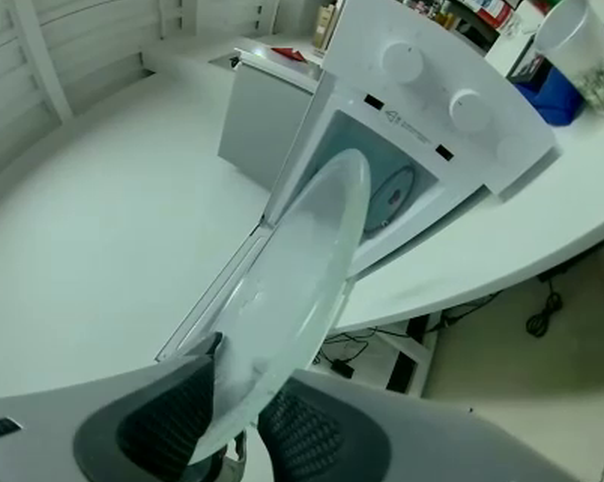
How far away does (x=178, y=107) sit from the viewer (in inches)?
58.42

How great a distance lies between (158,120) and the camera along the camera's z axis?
1.353m

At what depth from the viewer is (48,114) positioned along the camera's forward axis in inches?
37.33

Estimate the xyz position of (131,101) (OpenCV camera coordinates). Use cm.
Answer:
(-136.4, -123.3, 140.0)

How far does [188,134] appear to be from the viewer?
135.6 centimetres

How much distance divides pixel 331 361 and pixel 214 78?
2.161 meters

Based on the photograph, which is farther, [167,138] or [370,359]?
[167,138]

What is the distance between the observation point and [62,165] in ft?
3.022

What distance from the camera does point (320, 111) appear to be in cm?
29.8

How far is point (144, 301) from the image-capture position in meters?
0.801

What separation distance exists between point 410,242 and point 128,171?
1.437 meters

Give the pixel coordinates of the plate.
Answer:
[304, 266]

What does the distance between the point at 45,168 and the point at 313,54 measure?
11.547ft

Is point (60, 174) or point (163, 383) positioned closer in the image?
point (163, 383)

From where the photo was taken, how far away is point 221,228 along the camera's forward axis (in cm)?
108.7

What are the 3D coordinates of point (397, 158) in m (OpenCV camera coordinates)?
(0.239, -0.199, 0.549)

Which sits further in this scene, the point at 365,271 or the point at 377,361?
the point at 377,361

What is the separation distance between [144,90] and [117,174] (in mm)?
1128
